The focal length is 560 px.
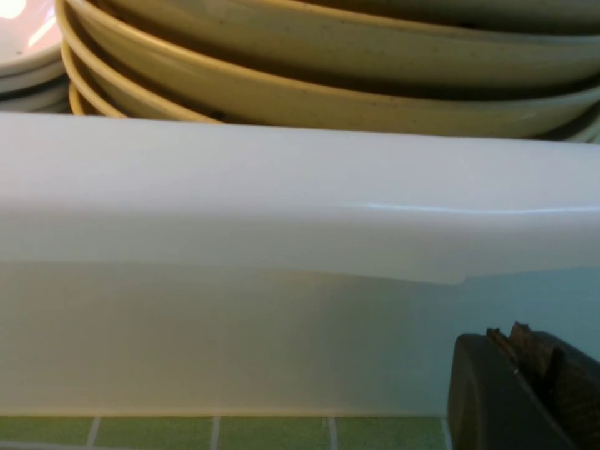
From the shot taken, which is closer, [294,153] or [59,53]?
[294,153]

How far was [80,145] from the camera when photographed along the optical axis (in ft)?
0.433

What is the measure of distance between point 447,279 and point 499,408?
70 mm

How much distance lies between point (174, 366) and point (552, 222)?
0.415 feet

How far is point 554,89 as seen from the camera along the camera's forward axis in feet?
0.604

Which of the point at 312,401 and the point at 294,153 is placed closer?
the point at 294,153

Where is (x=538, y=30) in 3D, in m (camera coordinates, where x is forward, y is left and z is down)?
(0.166, -0.069, -0.057)

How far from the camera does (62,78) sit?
228 millimetres

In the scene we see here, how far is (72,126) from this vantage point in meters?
0.139

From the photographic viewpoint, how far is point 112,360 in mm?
186

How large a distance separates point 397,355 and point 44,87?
6.64 inches

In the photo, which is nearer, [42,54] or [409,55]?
[409,55]

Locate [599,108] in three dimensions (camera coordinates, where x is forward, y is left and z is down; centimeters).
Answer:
(20.6, -10.8, -4.2)

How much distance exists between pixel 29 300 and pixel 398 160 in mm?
106

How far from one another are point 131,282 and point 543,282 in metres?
0.116

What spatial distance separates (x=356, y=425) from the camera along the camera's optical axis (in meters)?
0.232

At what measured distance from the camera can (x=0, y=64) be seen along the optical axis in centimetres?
20.1

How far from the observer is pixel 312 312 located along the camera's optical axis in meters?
0.169

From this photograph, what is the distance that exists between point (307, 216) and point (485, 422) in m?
0.063

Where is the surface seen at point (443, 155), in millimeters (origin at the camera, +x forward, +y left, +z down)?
(150, -38, -18)

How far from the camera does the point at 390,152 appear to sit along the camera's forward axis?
0.148m
